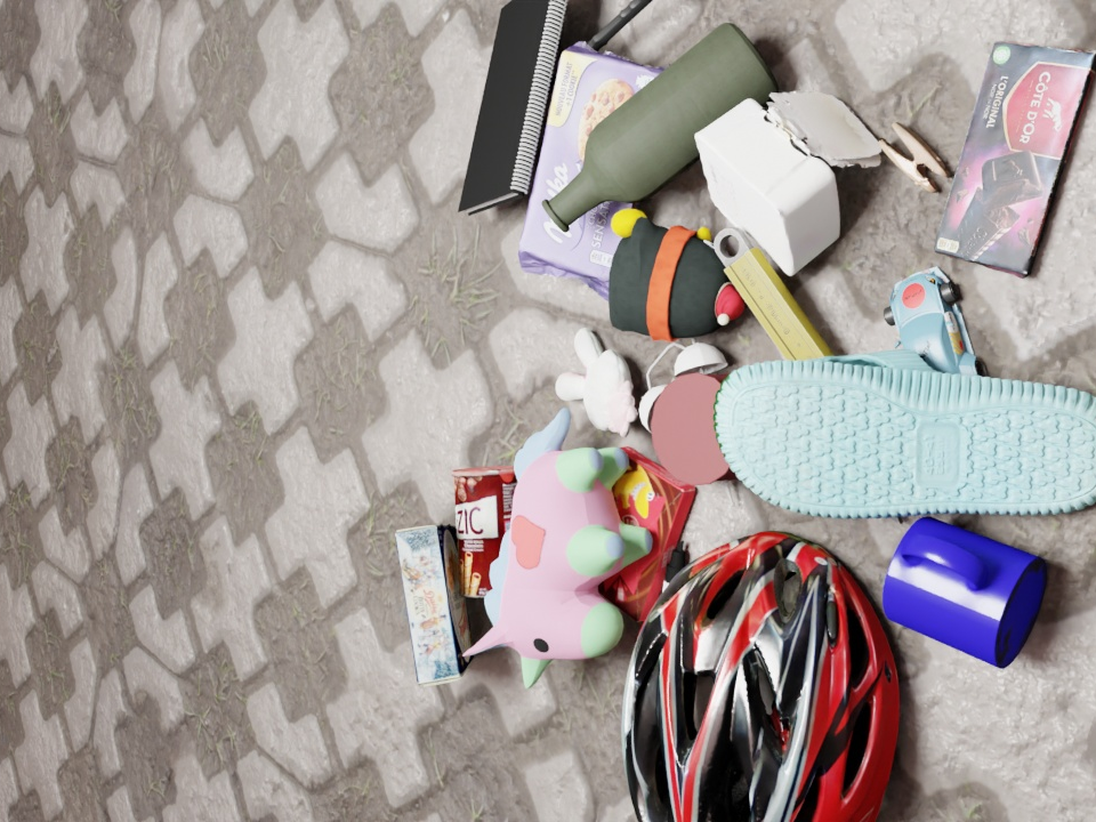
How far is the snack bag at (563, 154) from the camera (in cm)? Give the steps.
Edges: (613, 53), (559, 277)
Actual size ~ 20.1 cm
Size in pixels = sqrt((613 - 559)**2 + (277 - 53)**2) = 230 px
Focal length ~ 1050 px
Depth = focal length * actual size / size in pixels = 1050 * 20.1 / 230 = 91.8 cm
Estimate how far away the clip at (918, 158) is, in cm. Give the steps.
Edges: (881, 138), (938, 191)
Actual size ~ 5.7 cm
Size in pixels = sqrt((938 - 881)**2 + (191 - 138)**2) = 78 px
Depth = focal length * actual size / size in pixels = 1050 * 5.7 / 78 = 76.7 cm
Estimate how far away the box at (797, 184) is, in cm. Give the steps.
Edges: (729, 109), (837, 239)
Actual size ~ 12.8 cm
Size in pixels = sqrt((837 - 729)**2 + (239 - 109)**2) = 169 px
Depth = focal length * actual size / size in pixels = 1050 * 12.8 / 169 = 79.5 cm
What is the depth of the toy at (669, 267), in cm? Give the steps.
Edges: (608, 303), (745, 303)
Actual size ~ 11.2 cm
Size in pixels = 745 - 608 = 137 px
Depth = focal length * actual size / size in pixels = 1050 * 11.2 / 137 = 85.8 cm
